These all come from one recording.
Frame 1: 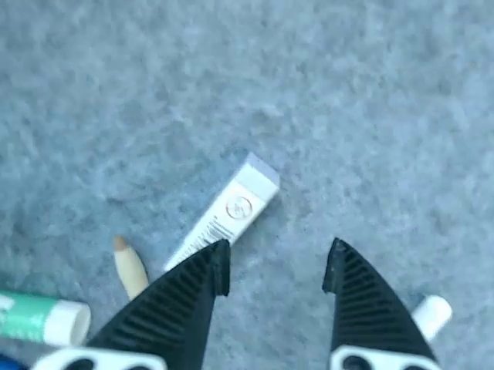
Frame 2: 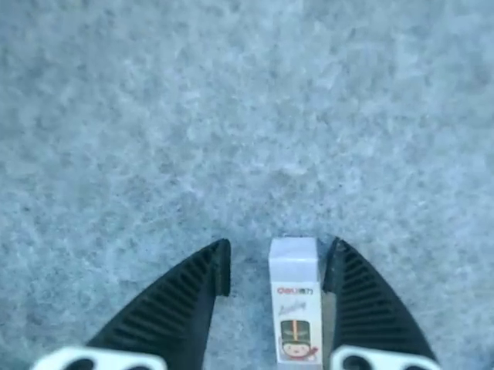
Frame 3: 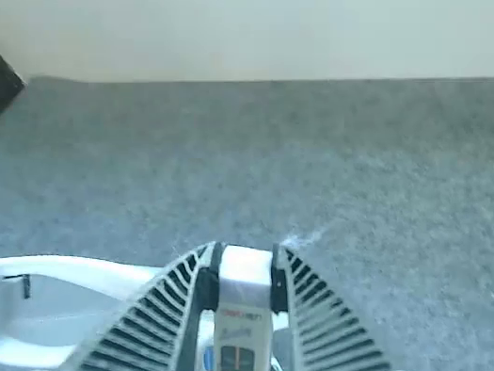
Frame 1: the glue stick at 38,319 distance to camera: 158 millimetres
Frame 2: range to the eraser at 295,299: 108 millimetres
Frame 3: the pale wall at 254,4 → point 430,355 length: 373 millimetres
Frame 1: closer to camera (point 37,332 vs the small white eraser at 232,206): the small white eraser at 232,206
